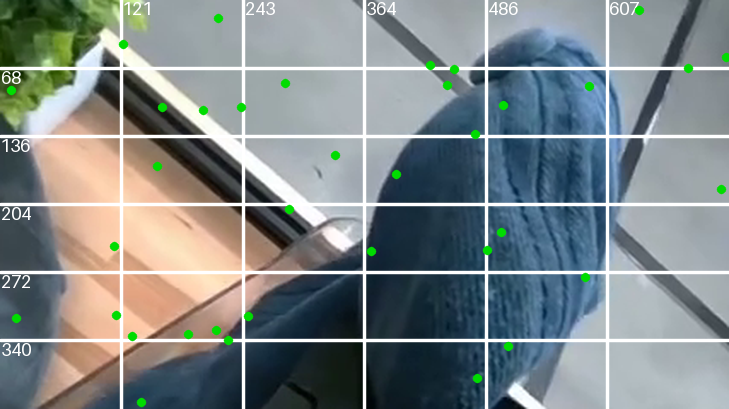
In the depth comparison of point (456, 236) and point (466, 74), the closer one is point (456, 236).
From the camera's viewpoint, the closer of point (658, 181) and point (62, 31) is point (62, 31).
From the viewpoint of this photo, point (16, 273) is 0.286m away.
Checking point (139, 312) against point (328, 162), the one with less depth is point (139, 312).
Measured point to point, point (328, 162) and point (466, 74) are 0.698m apart.
